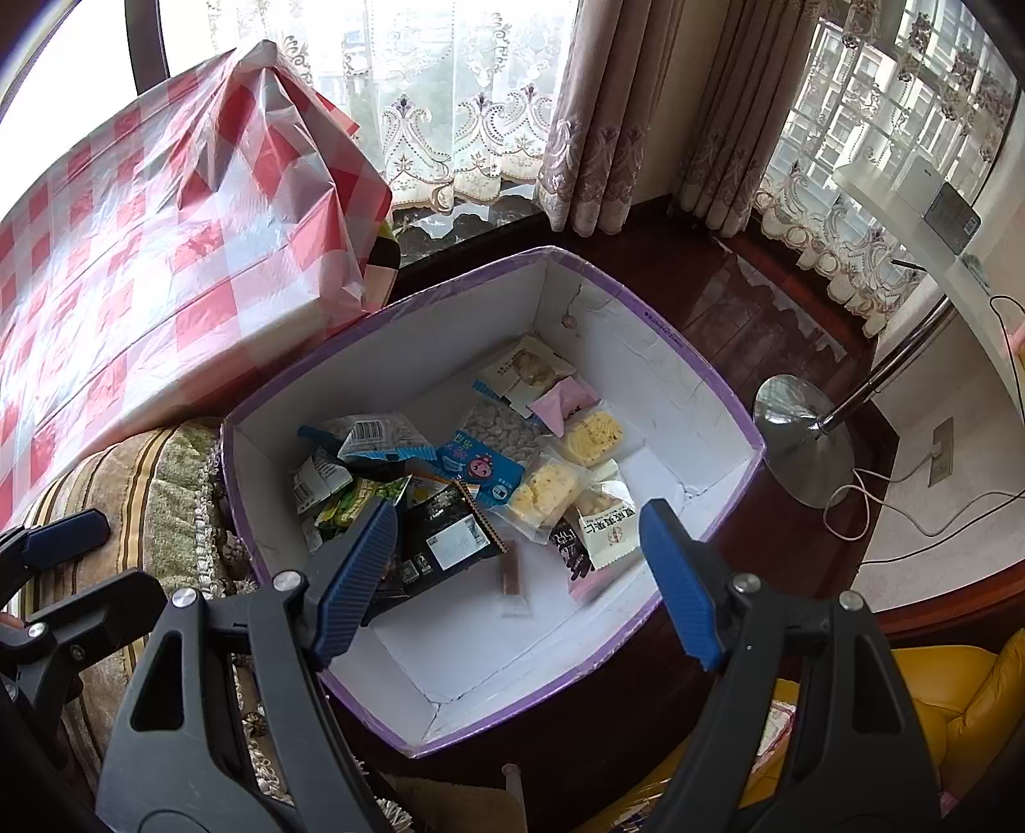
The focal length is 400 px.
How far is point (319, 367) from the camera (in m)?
0.252
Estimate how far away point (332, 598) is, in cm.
6.9
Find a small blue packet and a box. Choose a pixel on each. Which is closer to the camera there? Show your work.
Small blue packet: at (467, 461), depth ≈ 31.1 cm
Box: at (439, 669), depth ≈ 24.2 cm
Comparison: 24.2 < 31.1
Closer: box
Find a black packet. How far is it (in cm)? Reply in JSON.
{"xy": [442, 536], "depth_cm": 26.0}
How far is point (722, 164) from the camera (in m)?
1.102
